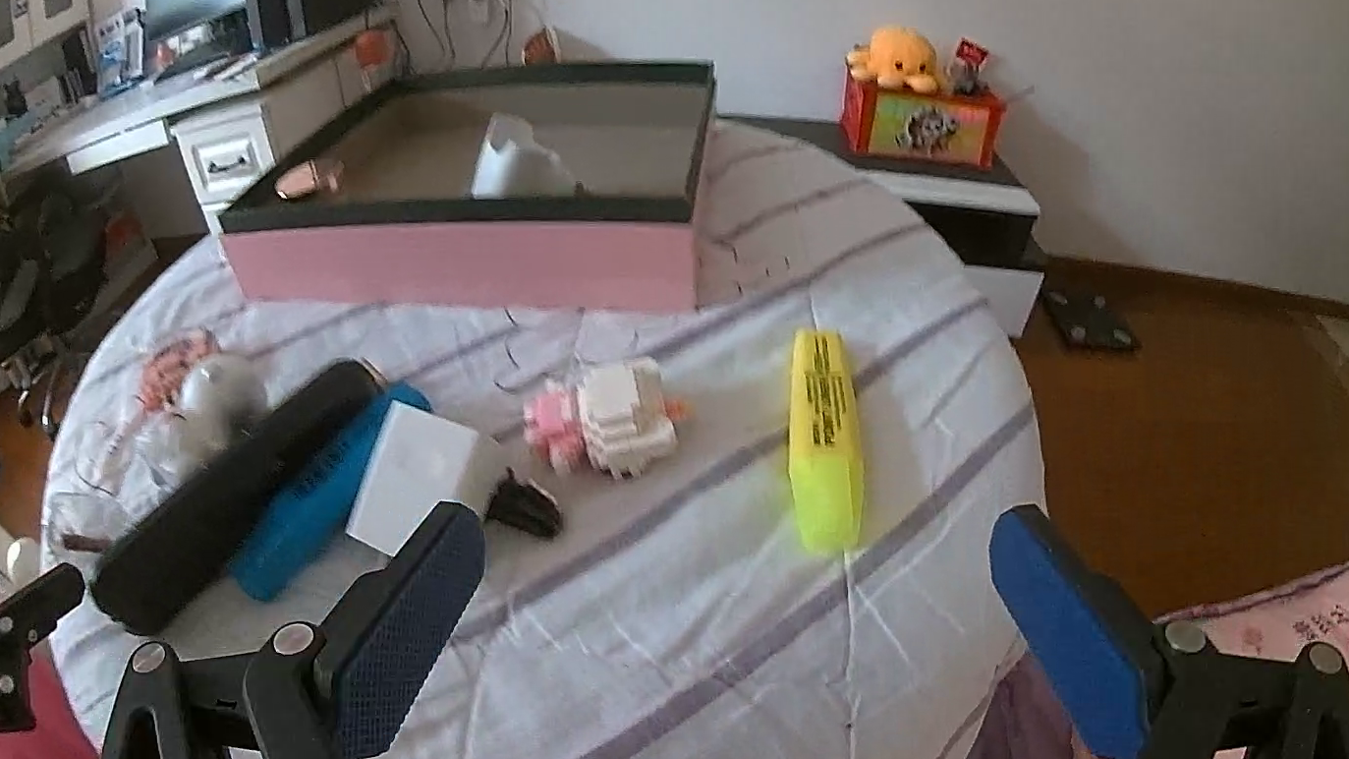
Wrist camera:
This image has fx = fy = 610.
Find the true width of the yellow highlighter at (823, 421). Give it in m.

Close to 0.025 m.

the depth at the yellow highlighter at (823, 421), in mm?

About 214 mm.

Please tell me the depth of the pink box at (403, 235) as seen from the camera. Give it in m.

Approximately 0.256 m.

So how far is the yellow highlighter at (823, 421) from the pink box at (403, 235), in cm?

roughly 20.9 cm

